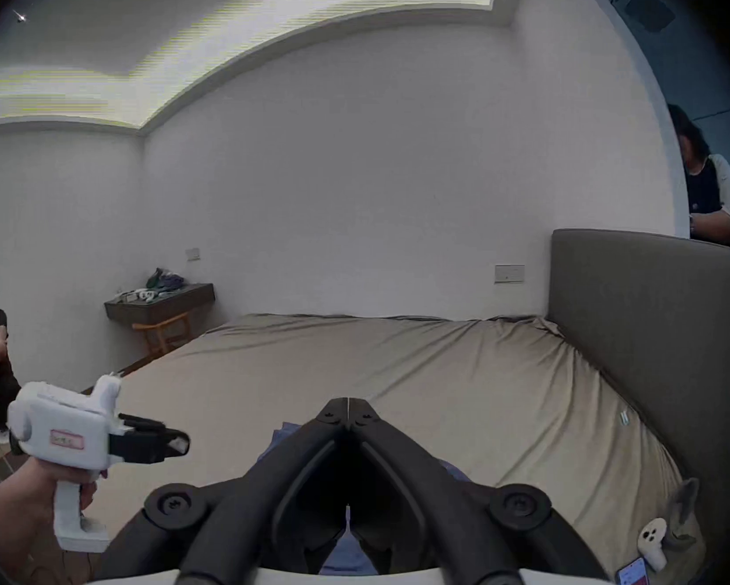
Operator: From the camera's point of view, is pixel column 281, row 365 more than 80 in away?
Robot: No
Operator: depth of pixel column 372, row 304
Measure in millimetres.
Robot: I'd say 1447 mm.
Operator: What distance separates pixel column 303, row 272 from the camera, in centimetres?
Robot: Maybe 149.8 cm.
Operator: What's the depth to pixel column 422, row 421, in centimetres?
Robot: About 60.5 cm.
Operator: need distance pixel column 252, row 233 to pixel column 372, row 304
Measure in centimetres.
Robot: They're about 90.5 cm apart.
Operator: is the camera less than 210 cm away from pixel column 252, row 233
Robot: Yes
